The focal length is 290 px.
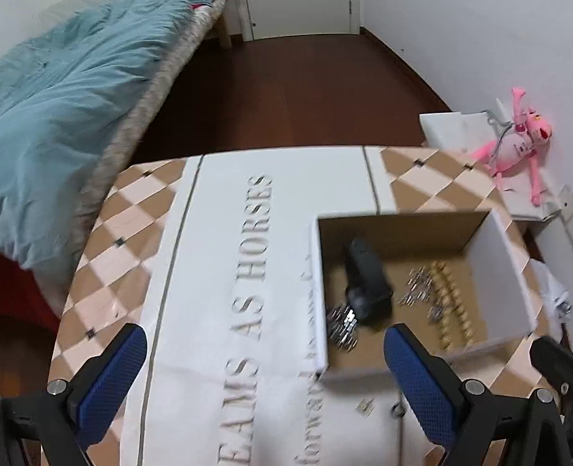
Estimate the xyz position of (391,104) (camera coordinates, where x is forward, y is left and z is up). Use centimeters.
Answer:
(124.1, -51.6, 61.8)

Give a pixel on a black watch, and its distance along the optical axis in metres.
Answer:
[368,284], 0.215 metres

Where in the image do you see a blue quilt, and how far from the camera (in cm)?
[39,122], 28.2 cm

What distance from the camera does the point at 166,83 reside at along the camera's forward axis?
2.192ft

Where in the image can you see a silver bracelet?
(342, 327)

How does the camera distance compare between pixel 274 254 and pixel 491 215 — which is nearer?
pixel 491 215

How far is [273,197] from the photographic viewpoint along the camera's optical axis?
0.34 m

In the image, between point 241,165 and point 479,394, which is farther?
point 241,165

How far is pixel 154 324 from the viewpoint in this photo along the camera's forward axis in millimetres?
254

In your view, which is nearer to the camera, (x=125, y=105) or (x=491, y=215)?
(x=491, y=215)

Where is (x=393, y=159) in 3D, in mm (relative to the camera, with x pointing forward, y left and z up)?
(365, -145, 99)

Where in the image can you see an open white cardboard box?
(498,270)

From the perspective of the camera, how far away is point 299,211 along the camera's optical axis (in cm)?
32.4

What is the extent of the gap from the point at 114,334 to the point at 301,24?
93.63 inches

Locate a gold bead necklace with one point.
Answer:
(453, 305)

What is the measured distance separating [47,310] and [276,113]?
1.15 meters

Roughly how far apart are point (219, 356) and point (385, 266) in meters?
0.18

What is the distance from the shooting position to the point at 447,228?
0.24 m

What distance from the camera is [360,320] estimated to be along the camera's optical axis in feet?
0.79

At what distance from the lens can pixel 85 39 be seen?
984 millimetres

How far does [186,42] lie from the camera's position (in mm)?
866

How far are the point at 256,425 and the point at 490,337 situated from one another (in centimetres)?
23.0
